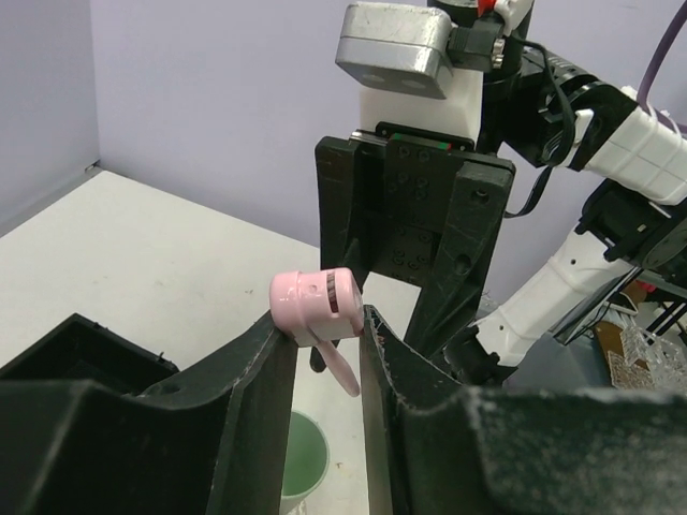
point (111, 106) ↔ point (568, 357) distance (cm) = 102.5
point (472, 184) depth estimate (cm) = 18.3
point (598, 338) depth (cm) = 86.5
deeper object, point (136, 216) vs point (608, 18) = point (136, 216)
estimated 3D distance, point (598, 338) to point (472, 184) (cm) = 85.2
lens-to-point (178, 388) distance (cm) = 7.3
viewer distance to point (568, 357) (cm) = 83.1
point (111, 106) camera range (cm) = 81.3
